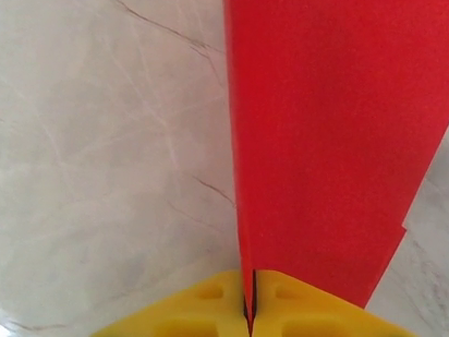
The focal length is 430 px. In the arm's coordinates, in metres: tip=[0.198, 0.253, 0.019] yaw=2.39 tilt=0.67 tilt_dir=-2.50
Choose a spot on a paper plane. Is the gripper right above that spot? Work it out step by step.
Paper plane: pixel (359, 67)
Where the gripper would land: (244, 287)
Error right in the picture ≈ 0.032 m
Error up in the picture ≈ 0.057 m
Picture right, in the arm's axes = (cos(yaw), sin(yaw)) = (cos(2.39), sin(2.39)) = (-0.731, 0.683)
Picture up, in the arm's axes = (-sin(yaw), cos(yaw)) = (-0.683, -0.731)
Move = error right × picture right + error up × picture up = 0.032 × (-0.731, 0.683) + 0.057 × (-0.683, -0.731) = (-0.062, -0.020) m
Target = tip + move = (0.198, 0.253) + (-0.062, -0.020) = (0.136, 0.233) m
Length of the move = √((-0.062)² + (-0.020)²) = 0.065 m
Lined up (within 0.02 m)? 0.065 ≥ 0.02, so no
